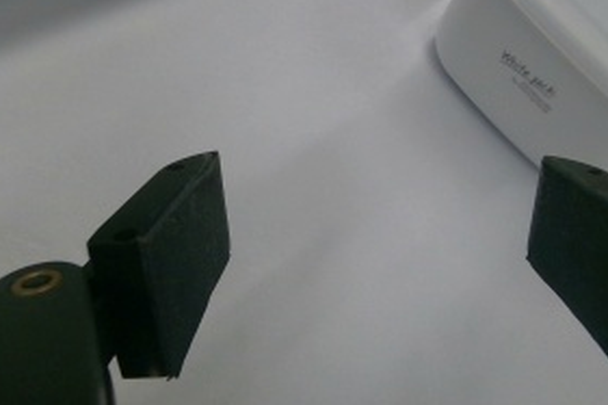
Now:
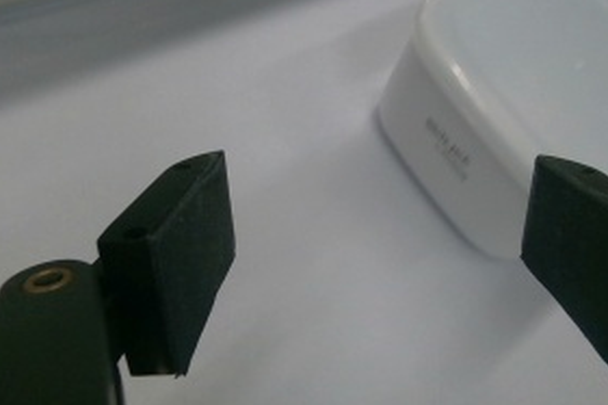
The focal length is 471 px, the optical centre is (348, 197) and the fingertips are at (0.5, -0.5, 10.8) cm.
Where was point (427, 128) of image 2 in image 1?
[502, 62]
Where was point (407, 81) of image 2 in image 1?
[471, 9]
